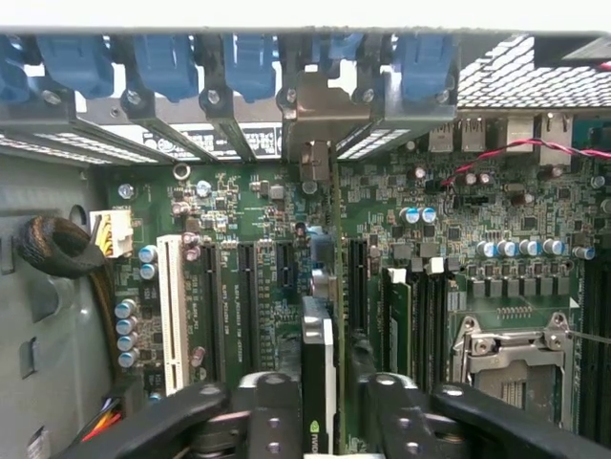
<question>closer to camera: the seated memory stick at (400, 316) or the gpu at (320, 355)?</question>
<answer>Out of the seated memory stick at (400, 316) and the gpu at (320, 355), closest to the camera is the gpu.</answer>
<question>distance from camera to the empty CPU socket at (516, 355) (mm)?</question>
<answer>Measured from the camera, the empty CPU socket at (516, 355) is 220 mm away.</answer>
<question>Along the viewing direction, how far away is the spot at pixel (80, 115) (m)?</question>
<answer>From the viewpoint of this photo, the spot at pixel (80, 115) is 0.10 m away.</answer>
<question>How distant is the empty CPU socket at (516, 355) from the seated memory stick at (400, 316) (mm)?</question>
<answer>The actual distance between the seated memory stick at (400, 316) and the empty CPU socket at (516, 355) is close to 83 mm.</answer>
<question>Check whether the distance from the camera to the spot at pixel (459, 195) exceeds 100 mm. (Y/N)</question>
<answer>Y</answer>
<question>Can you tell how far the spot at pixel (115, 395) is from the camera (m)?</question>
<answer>From the lens, the spot at pixel (115, 395) is about 0.19 m away.</answer>
